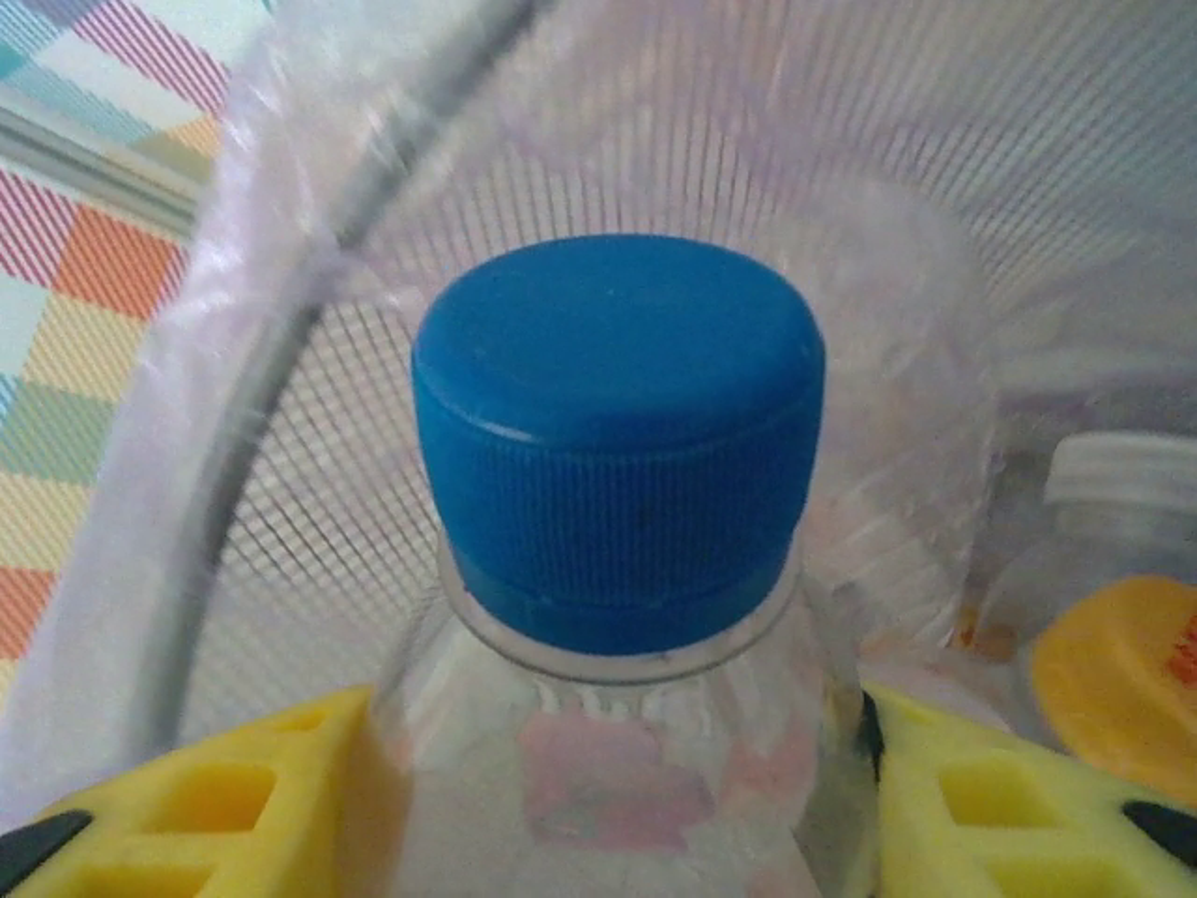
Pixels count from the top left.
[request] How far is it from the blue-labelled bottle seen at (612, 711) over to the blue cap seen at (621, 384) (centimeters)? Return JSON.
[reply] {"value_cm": 3.0}
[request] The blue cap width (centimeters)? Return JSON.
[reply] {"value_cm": 3.3}
